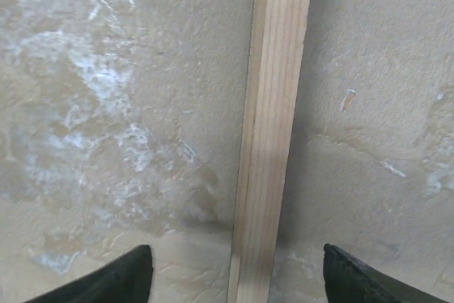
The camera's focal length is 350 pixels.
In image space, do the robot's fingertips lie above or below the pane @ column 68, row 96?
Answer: Below.
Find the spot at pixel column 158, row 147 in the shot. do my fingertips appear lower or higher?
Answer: Lower.
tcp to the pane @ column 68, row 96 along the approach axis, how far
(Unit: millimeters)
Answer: Approx. 54 mm.
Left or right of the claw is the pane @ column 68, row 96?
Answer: Left.
